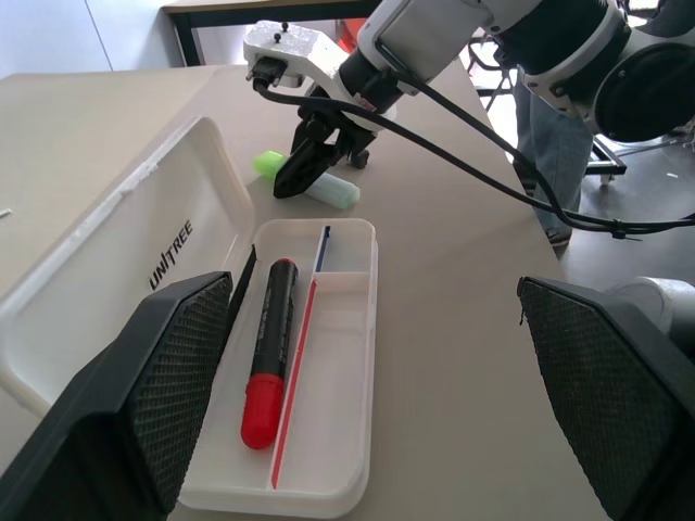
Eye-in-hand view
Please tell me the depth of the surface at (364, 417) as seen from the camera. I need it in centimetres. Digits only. 18.3
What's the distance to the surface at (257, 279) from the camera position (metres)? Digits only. 0.276
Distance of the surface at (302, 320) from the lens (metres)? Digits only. 0.241
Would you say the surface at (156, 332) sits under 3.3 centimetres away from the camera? No.
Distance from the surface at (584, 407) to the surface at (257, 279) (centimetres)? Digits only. 22.5
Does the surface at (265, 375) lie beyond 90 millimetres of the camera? Yes.
